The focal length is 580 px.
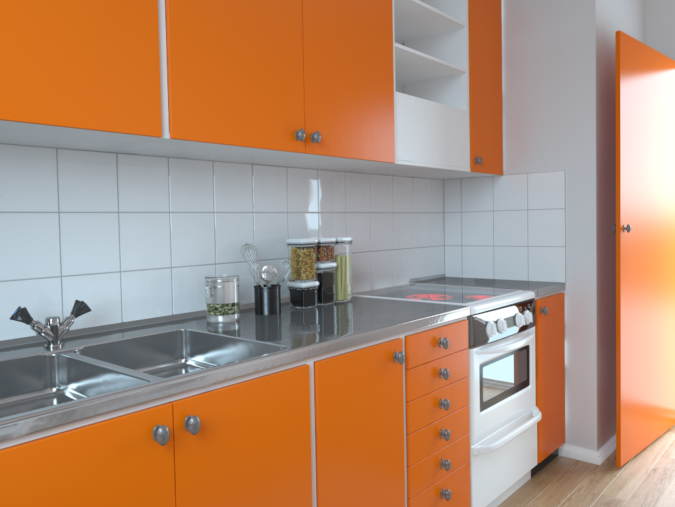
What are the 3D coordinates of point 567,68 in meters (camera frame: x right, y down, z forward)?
(1.20, -0.86, 2.83)

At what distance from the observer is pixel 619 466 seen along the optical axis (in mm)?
2735

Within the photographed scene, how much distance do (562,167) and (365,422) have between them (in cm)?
182

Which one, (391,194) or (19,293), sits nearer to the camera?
(19,293)

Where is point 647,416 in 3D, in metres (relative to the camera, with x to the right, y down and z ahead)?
(1.67, 0.86, 2.97)

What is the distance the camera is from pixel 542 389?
8.78 ft

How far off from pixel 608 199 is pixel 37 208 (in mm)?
2575

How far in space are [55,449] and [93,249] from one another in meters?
0.85

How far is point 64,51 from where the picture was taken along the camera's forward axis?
1.34 meters

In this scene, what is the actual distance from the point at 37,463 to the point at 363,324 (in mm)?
1026

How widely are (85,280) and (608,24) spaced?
268cm

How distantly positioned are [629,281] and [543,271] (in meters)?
0.39

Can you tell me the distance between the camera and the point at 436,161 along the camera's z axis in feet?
8.48

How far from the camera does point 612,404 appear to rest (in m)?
3.00

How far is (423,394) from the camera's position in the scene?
75.5 inches

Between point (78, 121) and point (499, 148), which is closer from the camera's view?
point (78, 121)

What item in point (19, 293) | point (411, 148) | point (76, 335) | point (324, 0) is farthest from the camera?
point (411, 148)

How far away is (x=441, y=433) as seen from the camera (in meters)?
2.00

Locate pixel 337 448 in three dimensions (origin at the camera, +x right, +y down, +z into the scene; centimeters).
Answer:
(5, 55, 159)

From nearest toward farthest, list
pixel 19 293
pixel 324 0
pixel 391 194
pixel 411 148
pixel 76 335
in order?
pixel 19 293 → pixel 76 335 → pixel 324 0 → pixel 411 148 → pixel 391 194

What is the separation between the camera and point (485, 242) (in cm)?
315

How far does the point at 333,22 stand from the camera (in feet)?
6.68

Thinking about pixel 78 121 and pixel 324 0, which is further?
pixel 324 0
